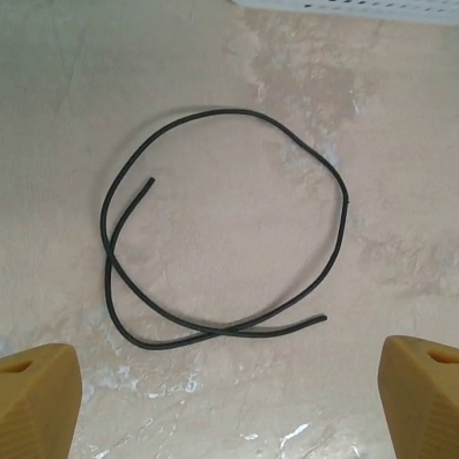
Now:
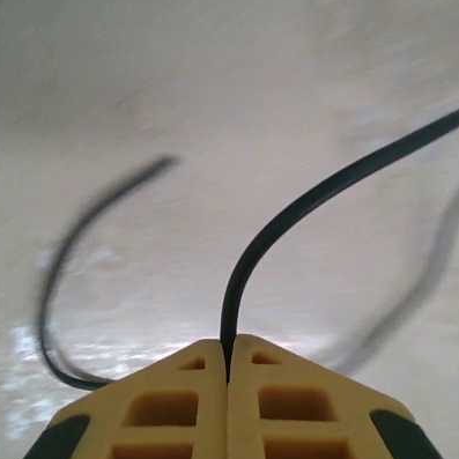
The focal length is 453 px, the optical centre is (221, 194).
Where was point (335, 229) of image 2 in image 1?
[289, 221]
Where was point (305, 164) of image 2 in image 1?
[259, 179]
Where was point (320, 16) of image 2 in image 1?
[248, 91]
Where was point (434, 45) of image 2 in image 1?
[323, 98]
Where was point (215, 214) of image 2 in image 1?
[205, 218]
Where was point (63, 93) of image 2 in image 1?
[99, 152]
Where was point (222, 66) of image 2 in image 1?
[193, 126]
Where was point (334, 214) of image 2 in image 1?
[286, 210]
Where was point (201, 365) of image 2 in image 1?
on the gripper
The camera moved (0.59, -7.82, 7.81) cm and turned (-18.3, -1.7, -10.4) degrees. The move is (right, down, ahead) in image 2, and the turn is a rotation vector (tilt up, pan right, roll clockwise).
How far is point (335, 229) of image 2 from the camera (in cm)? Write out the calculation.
Same point in image 1: (289, 221)
Lens distortion: small
Without the rotation = (289, 221) rotated by (18.3, 1.7, 10.4) degrees = (312, 88)
Disparity in y = 88 - 229 = -141 px
Pixels from centre = 88 - 194 = -106 px
Depth = (focal length · move down - pixels from centre · move ahead) / disparity = (453 · (-7.82) - (-106) · 7.81) / (-141) = (-3542.46 - (-827.86)) / (-141) = -2714.6 / (-141) = 19.3 cm
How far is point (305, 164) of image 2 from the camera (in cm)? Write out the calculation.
Same point in image 1: (259, 179)
Lens distortion: small
Without the rotation = (259, 179) rotated by (18.3, 1.7, 10.4) degrees = (291, 37)
Disparity in y = 37 - 164 = -127 px
Pixels from centre = 37 - 194 = -157 px
Depth = (focal length · move down - pixels from centre · move ahead) / disparity = (453 · (-7.82) - (-157) · 7.81) / (-127) = (-3542.46 - (-1226.17)) / (-127) = -2316.29 / (-127) = 18.2 cm
